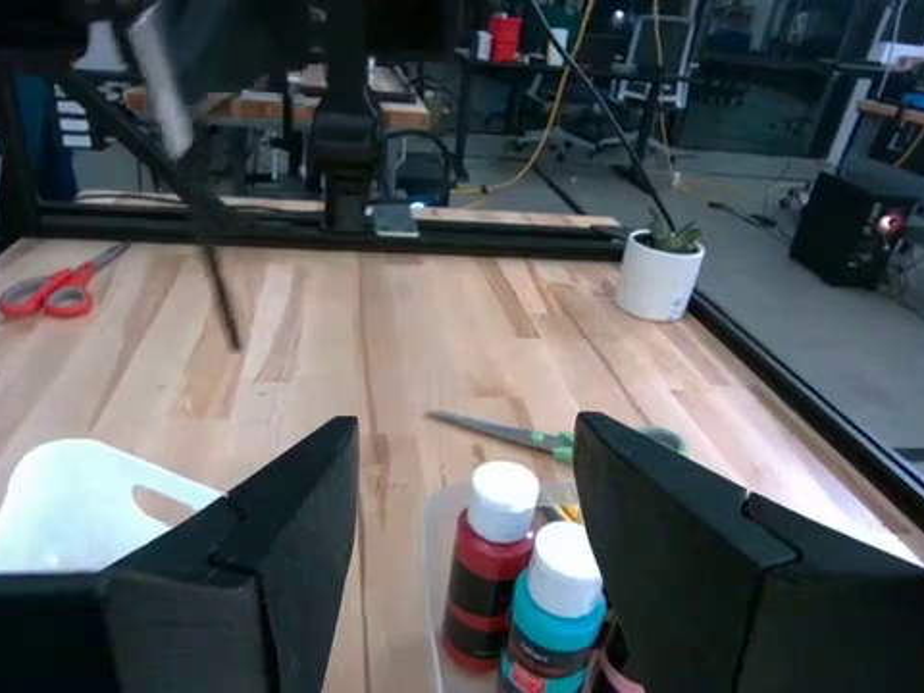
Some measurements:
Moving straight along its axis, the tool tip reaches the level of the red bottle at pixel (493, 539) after 0.107 meters.
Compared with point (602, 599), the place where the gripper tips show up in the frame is higher.
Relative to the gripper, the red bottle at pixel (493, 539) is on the right.
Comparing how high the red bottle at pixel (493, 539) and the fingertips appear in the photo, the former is lower.
